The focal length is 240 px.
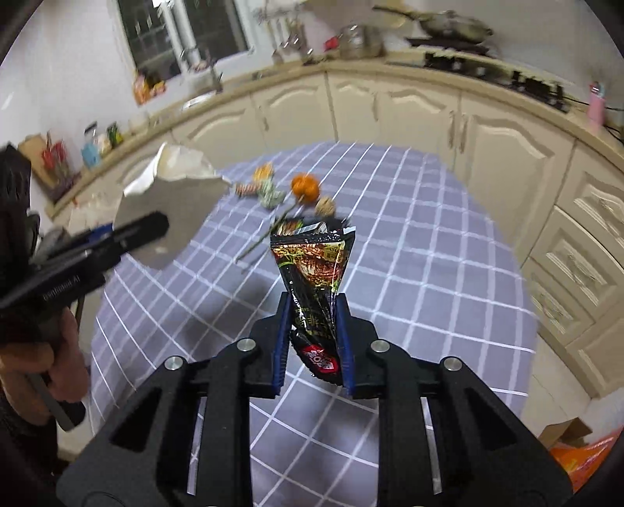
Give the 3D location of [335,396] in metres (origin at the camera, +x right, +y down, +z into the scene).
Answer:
(0.015, 0.113, 0.148)

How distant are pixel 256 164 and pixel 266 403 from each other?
1.302 feet

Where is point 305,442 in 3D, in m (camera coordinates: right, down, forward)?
(-0.006, 0.142, 0.125)

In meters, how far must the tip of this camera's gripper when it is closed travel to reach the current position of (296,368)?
0.08

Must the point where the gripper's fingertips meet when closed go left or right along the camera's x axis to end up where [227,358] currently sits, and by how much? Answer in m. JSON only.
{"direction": "left", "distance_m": 0.030}

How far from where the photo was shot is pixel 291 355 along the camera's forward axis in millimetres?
179

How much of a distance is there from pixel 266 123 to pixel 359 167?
3.178ft

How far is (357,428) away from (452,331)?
10.4cm

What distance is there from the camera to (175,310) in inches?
9.08

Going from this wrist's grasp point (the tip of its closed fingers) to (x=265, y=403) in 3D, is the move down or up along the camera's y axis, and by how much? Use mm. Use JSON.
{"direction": "down", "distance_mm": 88}

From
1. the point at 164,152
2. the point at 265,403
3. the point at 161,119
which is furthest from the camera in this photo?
the point at 161,119

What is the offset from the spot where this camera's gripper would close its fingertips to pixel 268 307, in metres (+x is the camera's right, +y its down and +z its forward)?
(-0.043, 0.025, 0.086)

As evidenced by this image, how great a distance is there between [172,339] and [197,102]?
126.3 cm

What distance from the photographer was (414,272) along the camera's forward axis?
0.683 feet

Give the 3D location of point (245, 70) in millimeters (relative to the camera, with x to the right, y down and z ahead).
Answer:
(-483, -1208, 1344)

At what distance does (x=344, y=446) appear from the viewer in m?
0.12

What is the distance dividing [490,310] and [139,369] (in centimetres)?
34.6

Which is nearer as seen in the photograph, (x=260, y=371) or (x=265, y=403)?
(x=260, y=371)

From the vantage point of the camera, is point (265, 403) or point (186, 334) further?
point (186, 334)

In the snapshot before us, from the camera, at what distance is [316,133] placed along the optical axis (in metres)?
1.30

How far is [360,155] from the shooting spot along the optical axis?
1.243 ft

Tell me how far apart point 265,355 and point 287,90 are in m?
1.29

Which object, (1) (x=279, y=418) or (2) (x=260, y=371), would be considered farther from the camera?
(1) (x=279, y=418)

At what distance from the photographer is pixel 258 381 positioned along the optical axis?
2.58 inches

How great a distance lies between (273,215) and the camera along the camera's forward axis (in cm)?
30.9

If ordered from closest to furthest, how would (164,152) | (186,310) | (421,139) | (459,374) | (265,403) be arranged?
(459,374) < (164,152) < (265,403) < (186,310) < (421,139)

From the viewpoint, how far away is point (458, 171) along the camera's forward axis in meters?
0.74
